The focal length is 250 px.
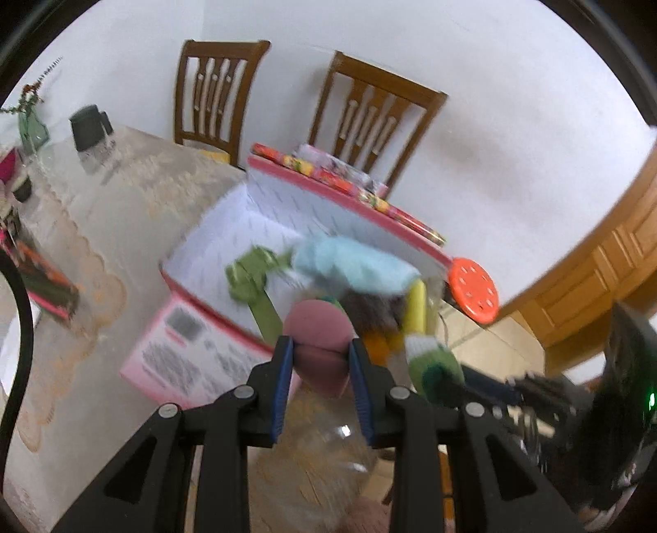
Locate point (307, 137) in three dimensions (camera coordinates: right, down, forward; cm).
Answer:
(-4.8, -64.5, 100.8)

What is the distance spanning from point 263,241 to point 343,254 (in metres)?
0.128

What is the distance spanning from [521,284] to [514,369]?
656mm

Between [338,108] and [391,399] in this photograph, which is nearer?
[391,399]

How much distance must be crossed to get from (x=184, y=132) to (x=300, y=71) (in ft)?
1.866

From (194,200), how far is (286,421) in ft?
1.083

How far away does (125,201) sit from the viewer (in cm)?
31.2

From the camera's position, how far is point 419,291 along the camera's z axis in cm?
25.5

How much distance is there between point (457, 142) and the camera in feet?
2.404

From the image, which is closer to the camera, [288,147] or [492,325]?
[288,147]

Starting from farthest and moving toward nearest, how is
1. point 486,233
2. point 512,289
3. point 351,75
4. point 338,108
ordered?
point 512,289 > point 486,233 > point 338,108 > point 351,75

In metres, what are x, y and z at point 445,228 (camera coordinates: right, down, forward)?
(0.576, -0.231, 1.017)

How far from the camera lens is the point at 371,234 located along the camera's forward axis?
288 millimetres

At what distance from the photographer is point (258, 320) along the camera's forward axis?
0.263m

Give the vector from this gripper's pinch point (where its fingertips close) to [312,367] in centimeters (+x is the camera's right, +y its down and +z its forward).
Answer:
(-0.3, 0.8, -1.2)

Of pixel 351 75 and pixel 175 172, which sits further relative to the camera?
pixel 351 75

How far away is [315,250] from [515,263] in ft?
3.808

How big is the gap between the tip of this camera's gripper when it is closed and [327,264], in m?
0.125

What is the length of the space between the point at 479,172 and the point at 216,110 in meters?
1.056

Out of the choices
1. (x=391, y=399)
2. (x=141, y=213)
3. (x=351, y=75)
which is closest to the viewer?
(x=391, y=399)

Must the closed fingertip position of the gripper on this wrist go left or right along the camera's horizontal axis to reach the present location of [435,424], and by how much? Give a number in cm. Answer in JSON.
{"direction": "right", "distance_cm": 3.8}

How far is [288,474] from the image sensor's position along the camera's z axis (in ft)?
0.620

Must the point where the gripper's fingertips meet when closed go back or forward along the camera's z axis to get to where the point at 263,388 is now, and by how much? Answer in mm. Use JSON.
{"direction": "back", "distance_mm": 47}

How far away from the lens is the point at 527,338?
136.3 centimetres

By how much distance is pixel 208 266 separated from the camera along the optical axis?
0.284 metres

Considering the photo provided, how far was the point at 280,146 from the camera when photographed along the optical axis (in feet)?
3.590

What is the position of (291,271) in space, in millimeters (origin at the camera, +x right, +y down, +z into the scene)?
(-30, -10, 285)
